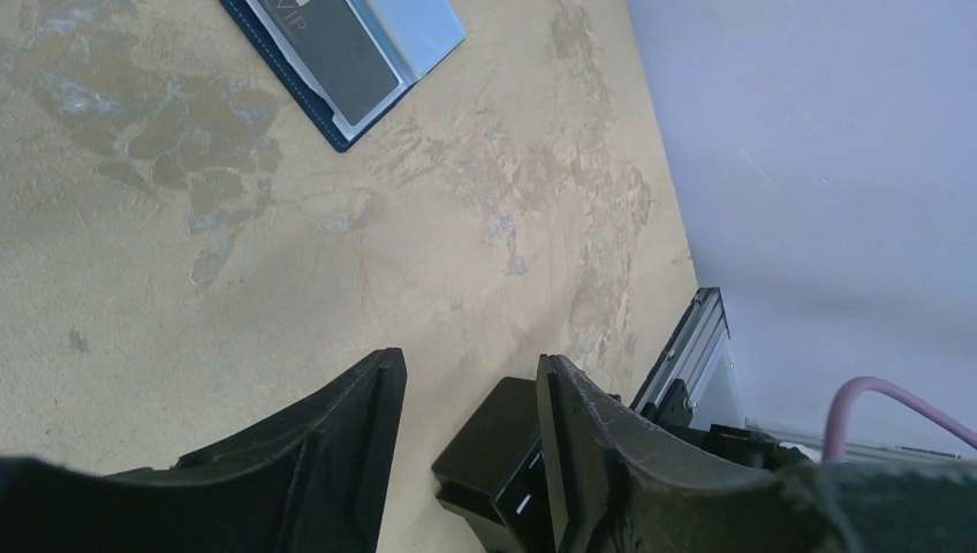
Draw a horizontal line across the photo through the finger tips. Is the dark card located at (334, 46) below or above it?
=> above
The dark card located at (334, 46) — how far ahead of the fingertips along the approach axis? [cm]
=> 22.9 centimetres
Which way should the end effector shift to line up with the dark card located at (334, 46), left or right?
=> left
